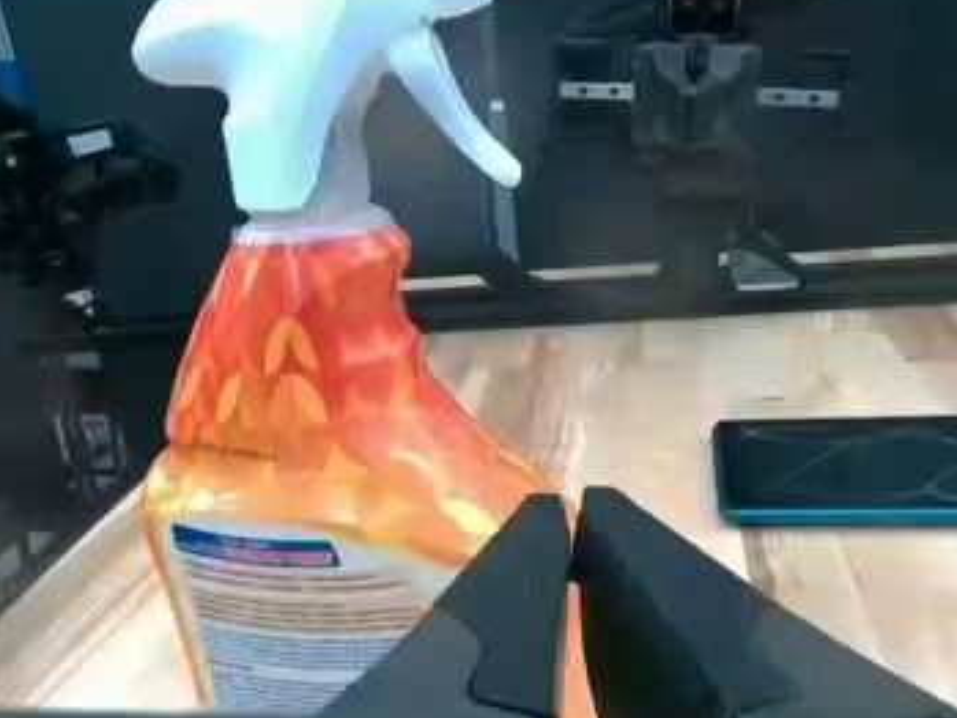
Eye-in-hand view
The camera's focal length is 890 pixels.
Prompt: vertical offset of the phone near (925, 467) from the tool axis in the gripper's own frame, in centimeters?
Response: Move the gripper 14.9 cm down.

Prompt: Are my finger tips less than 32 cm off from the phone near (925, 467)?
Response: no

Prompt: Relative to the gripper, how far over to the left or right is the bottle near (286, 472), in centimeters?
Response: Something like 5.4 cm to the left.

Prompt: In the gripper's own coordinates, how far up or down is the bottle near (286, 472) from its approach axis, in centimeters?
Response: The gripper should go 3.4 cm down.

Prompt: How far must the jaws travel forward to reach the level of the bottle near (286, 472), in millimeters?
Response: 81 mm.

